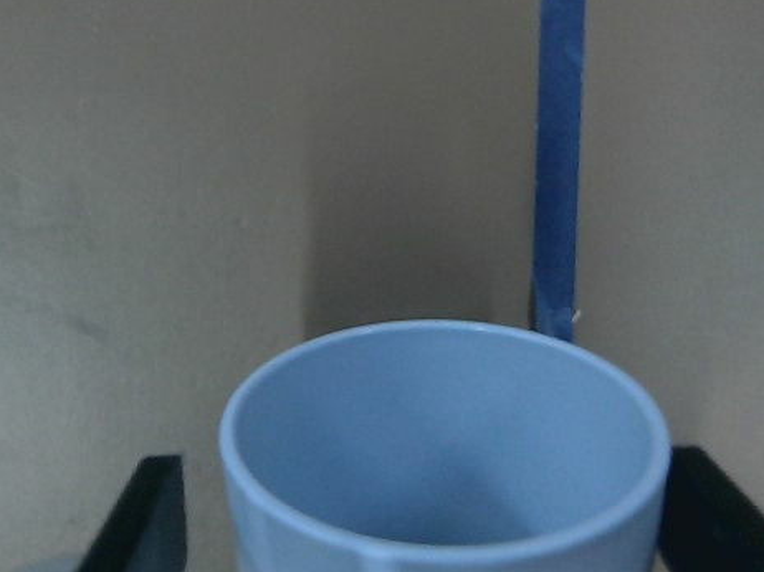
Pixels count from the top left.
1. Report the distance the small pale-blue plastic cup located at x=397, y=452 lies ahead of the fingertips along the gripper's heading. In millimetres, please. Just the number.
9
